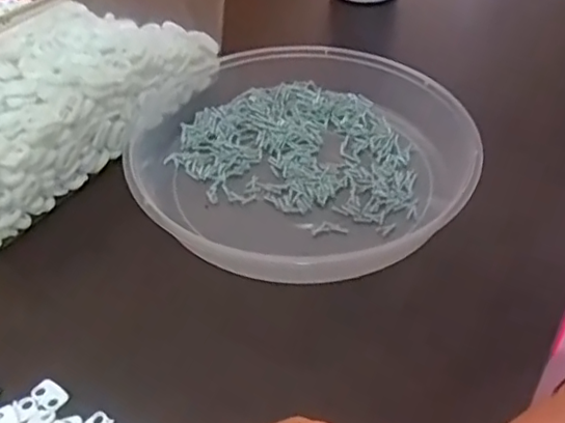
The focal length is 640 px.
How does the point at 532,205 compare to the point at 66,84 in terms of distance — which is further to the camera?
the point at 532,205

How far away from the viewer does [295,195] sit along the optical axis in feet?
1.444

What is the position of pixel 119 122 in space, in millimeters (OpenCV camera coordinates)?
(-116, -64, 462)

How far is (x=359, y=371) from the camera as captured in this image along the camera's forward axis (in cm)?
35.9

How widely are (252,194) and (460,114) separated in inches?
6.34

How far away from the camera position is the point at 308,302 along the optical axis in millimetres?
375

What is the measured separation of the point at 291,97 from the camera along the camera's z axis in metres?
0.522

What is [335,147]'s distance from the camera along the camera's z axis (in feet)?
1.576

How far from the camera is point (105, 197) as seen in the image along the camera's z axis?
1.483ft

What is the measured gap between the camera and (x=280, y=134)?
49.1cm

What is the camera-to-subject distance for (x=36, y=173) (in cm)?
40.9

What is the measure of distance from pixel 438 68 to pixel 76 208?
1.866 feet

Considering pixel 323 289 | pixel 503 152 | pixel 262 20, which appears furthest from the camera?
pixel 503 152

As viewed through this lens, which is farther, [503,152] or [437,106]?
[503,152]

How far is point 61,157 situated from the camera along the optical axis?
1.391 feet

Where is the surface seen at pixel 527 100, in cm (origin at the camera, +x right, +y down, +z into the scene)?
(32.5, -14.9, 83.5)

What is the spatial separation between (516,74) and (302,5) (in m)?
0.286

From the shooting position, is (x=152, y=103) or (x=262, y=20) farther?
(x=262, y=20)

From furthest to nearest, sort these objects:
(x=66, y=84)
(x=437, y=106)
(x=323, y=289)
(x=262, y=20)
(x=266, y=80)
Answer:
(x=262, y=20)
(x=266, y=80)
(x=437, y=106)
(x=66, y=84)
(x=323, y=289)

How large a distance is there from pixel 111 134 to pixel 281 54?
0.159m

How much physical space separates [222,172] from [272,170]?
3.6 centimetres

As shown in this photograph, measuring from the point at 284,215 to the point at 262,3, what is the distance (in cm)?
46.0

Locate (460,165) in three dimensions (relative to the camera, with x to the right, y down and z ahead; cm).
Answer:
(12.3, -3.2, 43.7)
